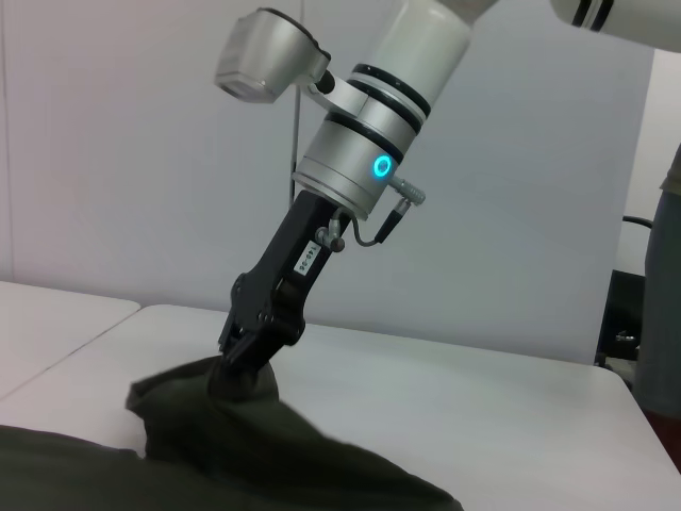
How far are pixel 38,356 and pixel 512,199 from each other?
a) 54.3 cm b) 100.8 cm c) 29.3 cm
a) 54.3 cm
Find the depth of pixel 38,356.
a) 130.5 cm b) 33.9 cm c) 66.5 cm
c) 66.5 cm
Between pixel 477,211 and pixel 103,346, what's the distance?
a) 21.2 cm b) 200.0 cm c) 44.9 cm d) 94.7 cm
c) 44.9 cm
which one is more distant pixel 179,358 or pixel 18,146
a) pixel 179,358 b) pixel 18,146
b) pixel 18,146
